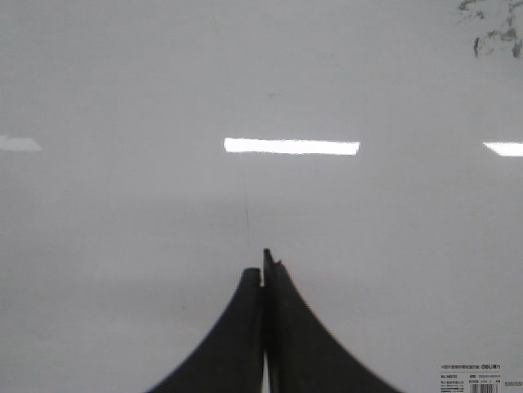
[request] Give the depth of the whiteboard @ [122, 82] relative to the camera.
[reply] About 31.4 cm.
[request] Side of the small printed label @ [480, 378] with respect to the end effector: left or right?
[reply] Right.
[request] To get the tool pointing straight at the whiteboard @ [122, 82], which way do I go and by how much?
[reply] Left: 11.1 cm, up: 3.7 cm.
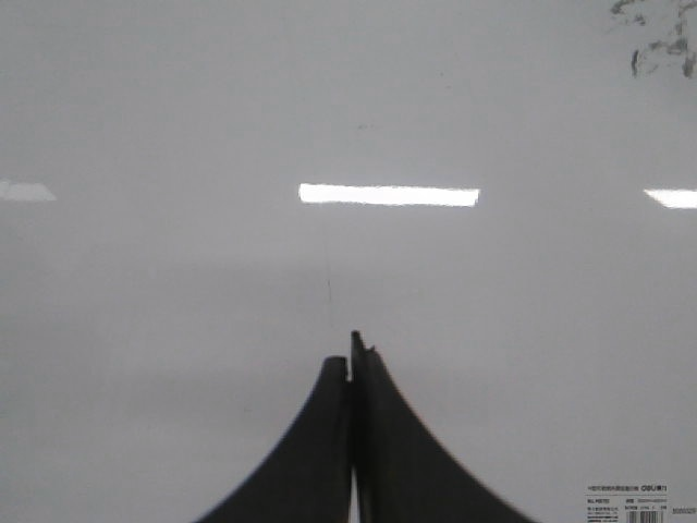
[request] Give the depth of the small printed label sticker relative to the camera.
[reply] About 30.2 cm.
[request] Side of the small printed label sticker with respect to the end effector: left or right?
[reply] Right.
